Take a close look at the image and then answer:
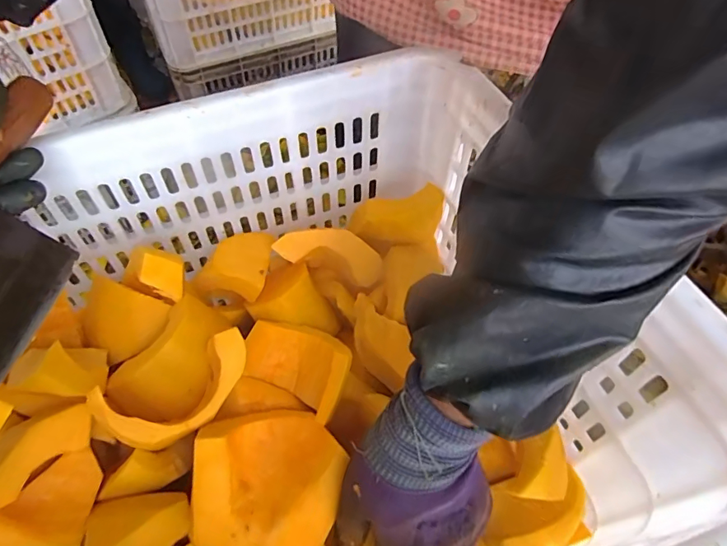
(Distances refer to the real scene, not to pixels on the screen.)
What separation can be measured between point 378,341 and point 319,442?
96 mm

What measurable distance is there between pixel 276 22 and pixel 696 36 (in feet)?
2.896

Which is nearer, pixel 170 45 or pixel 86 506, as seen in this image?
pixel 86 506

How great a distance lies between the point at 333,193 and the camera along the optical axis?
0.447m

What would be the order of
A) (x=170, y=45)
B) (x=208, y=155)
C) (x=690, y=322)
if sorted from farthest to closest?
(x=170, y=45)
(x=208, y=155)
(x=690, y=322)

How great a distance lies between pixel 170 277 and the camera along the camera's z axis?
0.376 m

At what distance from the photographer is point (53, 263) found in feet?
0.944

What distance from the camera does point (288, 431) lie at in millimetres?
346

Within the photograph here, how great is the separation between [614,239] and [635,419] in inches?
5.93

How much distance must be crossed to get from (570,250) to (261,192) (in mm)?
281

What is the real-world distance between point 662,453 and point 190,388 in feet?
1.003

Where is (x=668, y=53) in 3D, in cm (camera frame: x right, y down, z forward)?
(9.0, -6.6, 14.4)

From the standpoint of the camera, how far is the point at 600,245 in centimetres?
19.6

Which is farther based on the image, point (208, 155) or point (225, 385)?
point (208, 155)

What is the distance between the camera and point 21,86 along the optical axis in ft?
0.958

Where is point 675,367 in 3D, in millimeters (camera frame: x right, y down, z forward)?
(154, 46, 251)

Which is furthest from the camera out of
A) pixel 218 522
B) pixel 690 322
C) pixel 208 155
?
pixel 208 155

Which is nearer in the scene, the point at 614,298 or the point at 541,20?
the point at 614,298

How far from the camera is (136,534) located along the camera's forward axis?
0.937 feet

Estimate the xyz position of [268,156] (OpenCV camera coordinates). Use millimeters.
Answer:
(-81, -99, 380)

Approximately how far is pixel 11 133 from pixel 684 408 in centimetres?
42.0

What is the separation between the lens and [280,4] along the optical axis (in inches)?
33.31

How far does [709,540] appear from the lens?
183 mm
